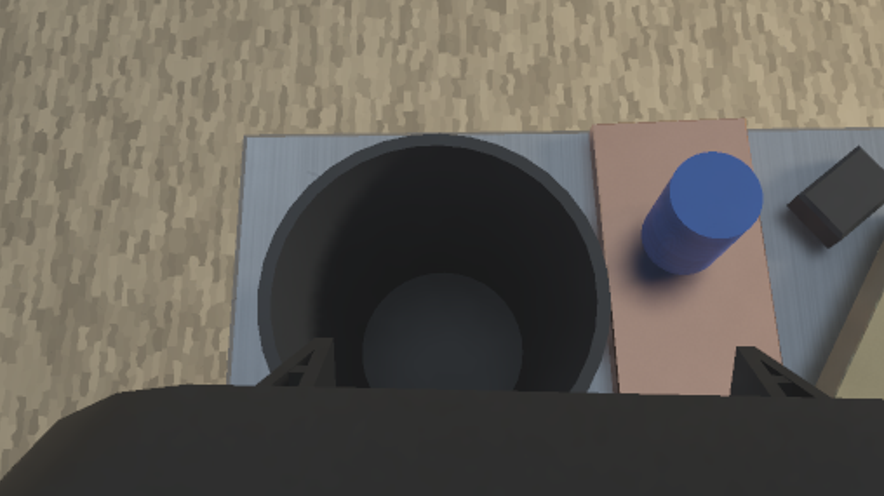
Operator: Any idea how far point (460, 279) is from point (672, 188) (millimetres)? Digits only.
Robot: 72
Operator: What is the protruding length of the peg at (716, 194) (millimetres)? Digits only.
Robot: 37
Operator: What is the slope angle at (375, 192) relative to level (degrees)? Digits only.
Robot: 81
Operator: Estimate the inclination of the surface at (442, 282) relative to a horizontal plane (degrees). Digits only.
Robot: 2
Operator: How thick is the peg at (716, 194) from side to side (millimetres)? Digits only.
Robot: 25
